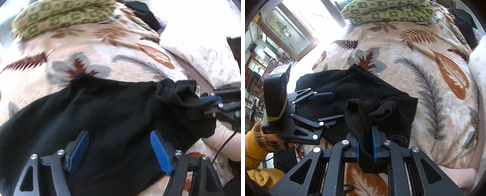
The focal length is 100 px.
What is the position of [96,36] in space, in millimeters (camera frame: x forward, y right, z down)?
(296, -81, -211)

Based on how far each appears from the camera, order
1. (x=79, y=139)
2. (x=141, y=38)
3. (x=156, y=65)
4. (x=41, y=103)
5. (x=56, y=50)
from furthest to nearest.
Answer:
1. (x=141, y=38)
2. (x=156, y=65)
3. (x=56, y=50)
4. (x=41, y=103)
5. (x=79, y=139)

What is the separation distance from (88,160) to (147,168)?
9.2 centimetres

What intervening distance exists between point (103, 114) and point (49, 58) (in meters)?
0.213

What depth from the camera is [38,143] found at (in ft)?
0.311

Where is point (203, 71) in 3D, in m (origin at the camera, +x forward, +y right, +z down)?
(0.261, 0.292, -0.098)

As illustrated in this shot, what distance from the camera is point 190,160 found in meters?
0.059

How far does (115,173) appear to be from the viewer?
0.116m

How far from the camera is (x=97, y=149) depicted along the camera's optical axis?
12.9 centimetres

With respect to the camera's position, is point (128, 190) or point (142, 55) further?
point (142, 55)

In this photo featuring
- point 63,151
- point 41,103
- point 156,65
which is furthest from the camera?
point 156,65

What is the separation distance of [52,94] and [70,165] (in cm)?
12.5

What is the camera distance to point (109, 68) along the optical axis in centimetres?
23.2

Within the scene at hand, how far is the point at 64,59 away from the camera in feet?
0.705

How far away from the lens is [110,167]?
11.9cm

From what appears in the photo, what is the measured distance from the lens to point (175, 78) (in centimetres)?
29.0

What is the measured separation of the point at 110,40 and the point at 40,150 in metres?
0.339

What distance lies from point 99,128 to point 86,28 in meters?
0.386

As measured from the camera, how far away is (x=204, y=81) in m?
0.297

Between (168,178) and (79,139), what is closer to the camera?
(79,139)

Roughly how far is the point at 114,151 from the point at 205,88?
40.4 cm

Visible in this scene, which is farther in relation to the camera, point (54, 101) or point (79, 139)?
point (54, 101)

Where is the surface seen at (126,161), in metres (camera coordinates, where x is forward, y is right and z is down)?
(0.130, 0.010, 0.093)
